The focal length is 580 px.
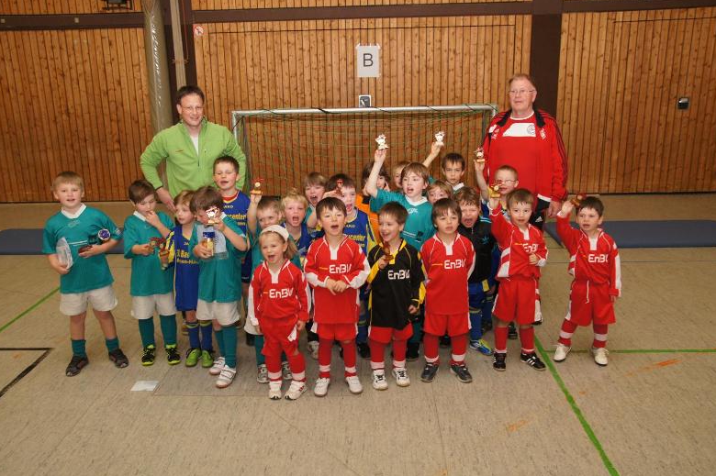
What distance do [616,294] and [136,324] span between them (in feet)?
13.1

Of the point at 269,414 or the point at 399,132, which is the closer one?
the point at 269,414

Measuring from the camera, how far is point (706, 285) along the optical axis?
5.71 metres

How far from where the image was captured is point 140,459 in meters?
3.27

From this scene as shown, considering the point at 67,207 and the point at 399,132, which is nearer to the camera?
the point at 67,207

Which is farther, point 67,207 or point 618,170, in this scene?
point 618,170

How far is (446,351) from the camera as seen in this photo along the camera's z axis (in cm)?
453

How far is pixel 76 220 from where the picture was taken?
4.10m

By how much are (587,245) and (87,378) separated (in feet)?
12.2

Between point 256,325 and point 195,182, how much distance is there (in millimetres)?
1560

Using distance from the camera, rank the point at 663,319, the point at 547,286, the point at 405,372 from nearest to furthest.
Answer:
the point at 405,372 → the point at 663,319 → the point at 547,286

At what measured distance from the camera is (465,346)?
4.14m

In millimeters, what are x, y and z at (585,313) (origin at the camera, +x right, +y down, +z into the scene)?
(1640, 543, 4180)

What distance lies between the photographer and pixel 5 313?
5.44 meters

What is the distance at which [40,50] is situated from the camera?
9.72 meters

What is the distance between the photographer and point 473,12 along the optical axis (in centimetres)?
938

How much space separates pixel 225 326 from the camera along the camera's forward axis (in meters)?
4.13

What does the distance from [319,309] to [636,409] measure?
211 centimetres

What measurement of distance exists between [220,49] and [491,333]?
7020mm

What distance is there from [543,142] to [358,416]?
2712 millimetres

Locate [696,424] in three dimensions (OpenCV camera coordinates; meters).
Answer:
(2.03, 1.12, 3.47)

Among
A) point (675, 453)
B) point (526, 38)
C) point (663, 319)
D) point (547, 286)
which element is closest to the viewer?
point (675, 453)

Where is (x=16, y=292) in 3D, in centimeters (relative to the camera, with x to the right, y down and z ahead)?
(-350, 56, 596)
